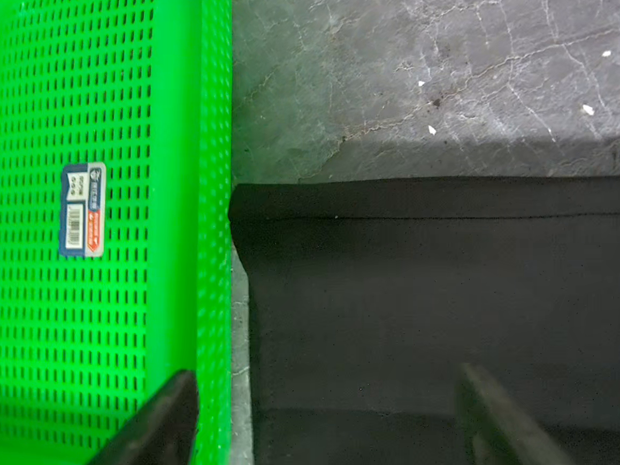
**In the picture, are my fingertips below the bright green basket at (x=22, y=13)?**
yes

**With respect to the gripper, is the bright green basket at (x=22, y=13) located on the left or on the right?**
left

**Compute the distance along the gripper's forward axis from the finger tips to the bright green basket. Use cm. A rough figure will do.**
around 22 centimeters

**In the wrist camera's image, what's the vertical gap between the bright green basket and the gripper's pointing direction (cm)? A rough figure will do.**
up 8 centimeters

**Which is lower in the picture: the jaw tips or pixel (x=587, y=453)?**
pixel (x=587, y=453)

